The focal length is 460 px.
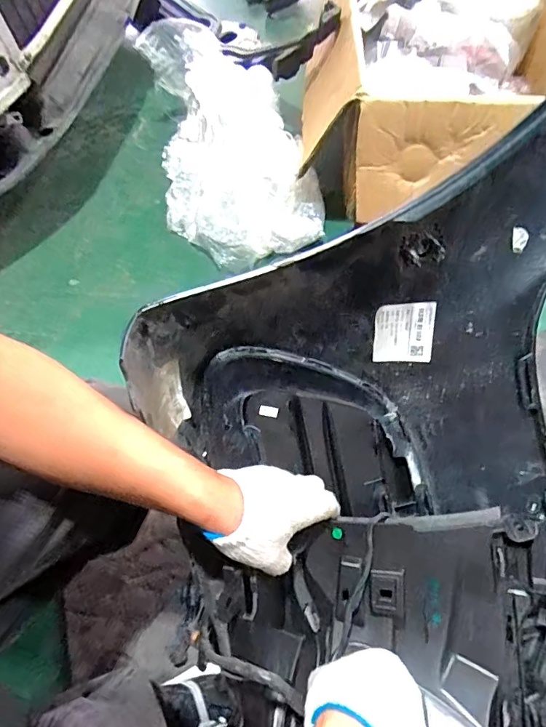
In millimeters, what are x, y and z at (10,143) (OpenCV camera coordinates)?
(-562, -471, 979)

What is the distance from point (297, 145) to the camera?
105.4cm

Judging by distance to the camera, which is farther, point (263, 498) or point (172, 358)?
point (172, 358)

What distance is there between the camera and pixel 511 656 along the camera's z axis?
0.44 m

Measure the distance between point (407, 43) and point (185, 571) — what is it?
1208mm

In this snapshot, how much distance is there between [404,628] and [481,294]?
1.217ft

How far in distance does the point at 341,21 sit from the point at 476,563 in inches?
44.64

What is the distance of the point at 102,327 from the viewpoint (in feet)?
3.28

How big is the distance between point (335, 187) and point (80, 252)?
2.083 ft

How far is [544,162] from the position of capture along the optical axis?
0.44 m

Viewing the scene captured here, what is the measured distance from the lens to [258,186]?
989 millimetres

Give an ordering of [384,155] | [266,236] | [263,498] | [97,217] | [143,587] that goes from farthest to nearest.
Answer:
[97,217]
[266,236]
[384,155]
[143,587]
[263,498]

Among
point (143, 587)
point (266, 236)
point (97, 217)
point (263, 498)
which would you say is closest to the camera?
point (263, 498)

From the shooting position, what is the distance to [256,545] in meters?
0.43

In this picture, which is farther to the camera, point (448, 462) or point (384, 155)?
point (384, 155)

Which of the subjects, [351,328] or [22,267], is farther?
[22,267]

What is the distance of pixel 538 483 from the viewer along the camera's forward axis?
1.816ft

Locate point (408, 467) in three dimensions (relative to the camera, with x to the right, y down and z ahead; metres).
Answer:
(0.172, 0.131, 0.579)

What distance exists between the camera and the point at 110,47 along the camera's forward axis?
3.904ft

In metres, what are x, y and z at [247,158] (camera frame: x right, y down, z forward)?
(-0.056, -0.461, 1.029)

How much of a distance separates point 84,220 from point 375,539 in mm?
1040

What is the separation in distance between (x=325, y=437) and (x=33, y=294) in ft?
2.59

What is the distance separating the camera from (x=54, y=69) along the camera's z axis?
1.04m
